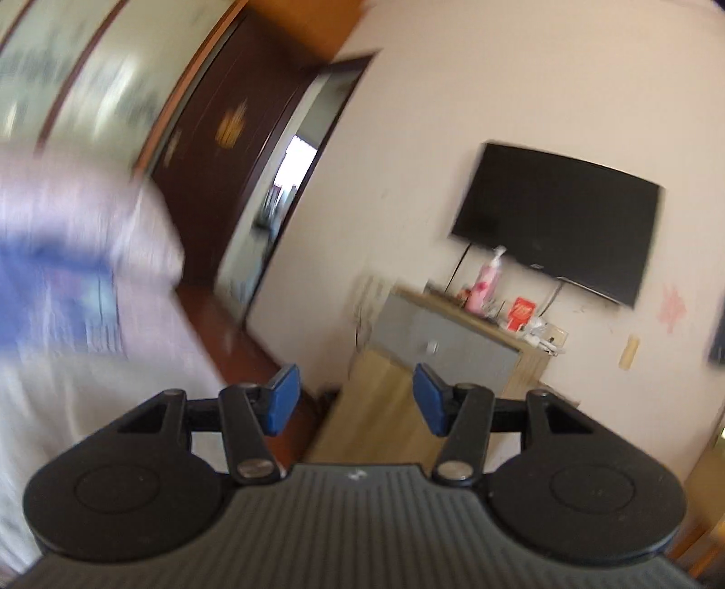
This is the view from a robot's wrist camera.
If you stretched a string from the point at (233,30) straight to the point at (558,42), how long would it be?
about 1860 mm
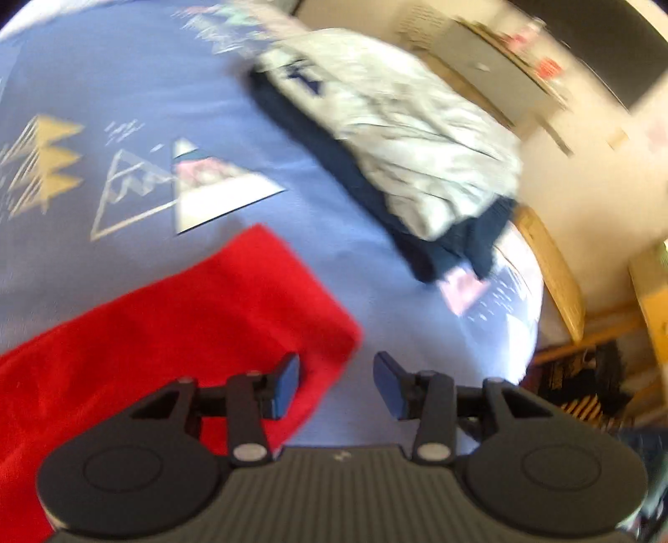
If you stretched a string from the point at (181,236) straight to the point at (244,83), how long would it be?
about 248 mm
